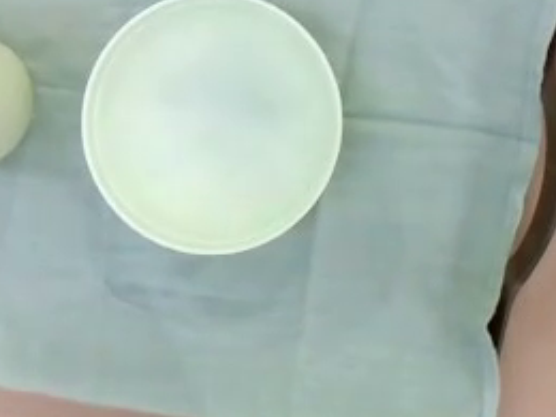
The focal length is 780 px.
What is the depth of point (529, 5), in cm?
35.2
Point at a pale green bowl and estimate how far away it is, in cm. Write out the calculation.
Pixel: (210, 95)
Endpoints: (82, 122), (341, 122)
Apparent span = 341 − 82 = 259 px
Physical span ≈ 11.6 cm
Depth = focal length × physical span / apparent span = 780 × 11.6 / 259 = 34.9 cm
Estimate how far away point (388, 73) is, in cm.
37.0
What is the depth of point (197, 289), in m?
0.40
